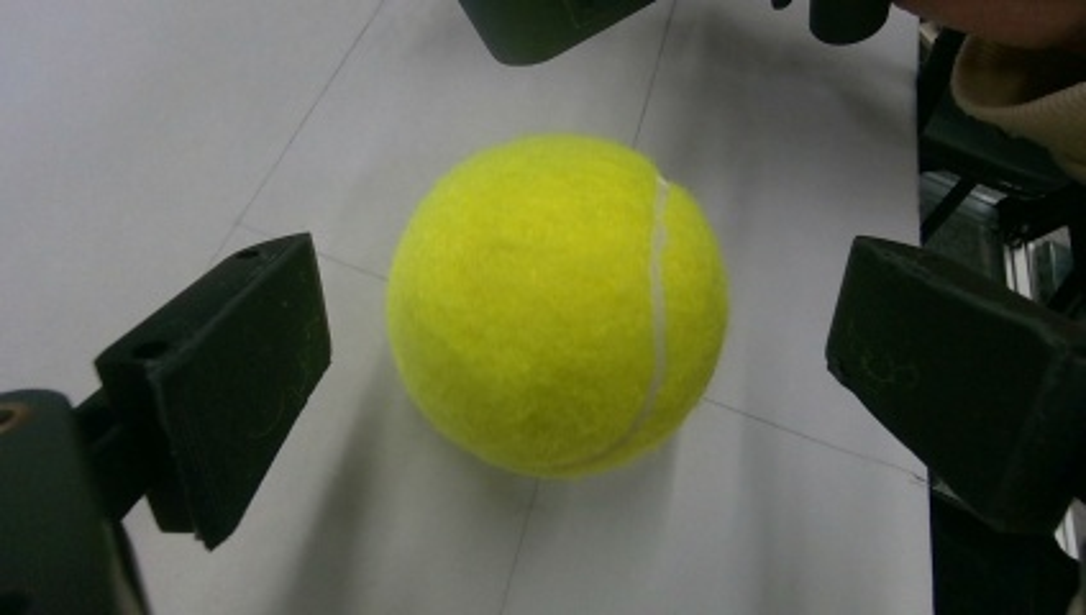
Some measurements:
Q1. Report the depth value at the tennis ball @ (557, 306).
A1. About 3.4 inches.

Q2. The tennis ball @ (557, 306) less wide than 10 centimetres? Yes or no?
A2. Yes.

